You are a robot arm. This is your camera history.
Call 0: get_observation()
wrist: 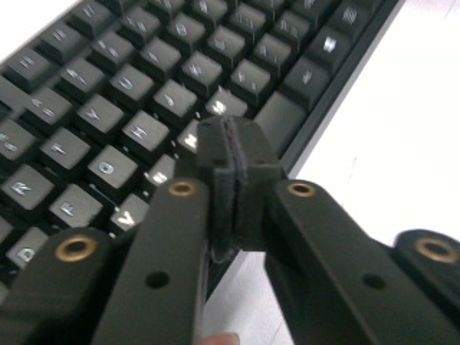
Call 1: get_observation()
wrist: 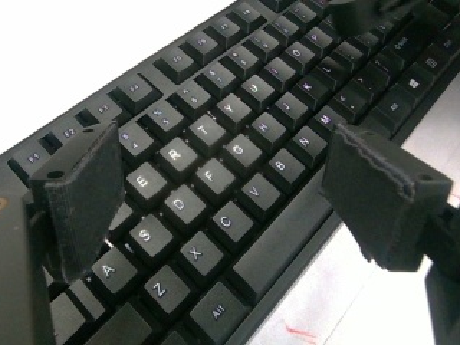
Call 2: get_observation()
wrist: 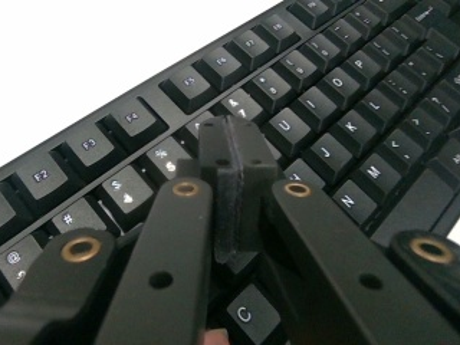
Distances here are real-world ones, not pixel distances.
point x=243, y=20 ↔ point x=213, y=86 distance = 0.074 m
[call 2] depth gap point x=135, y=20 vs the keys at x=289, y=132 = 0.040 m
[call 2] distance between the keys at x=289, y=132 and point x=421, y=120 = 0.065 m
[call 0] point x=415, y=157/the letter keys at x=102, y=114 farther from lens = Point x=415, y=157
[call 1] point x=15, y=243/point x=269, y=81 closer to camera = Point x=15, y=243
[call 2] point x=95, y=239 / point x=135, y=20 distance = 0.146 m
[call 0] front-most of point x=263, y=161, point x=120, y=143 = Point x=263, y=161
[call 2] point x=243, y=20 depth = 0.184 m
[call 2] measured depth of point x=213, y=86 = 0.135 m
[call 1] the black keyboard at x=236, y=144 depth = 0.147 m
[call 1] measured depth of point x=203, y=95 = 0.155 m
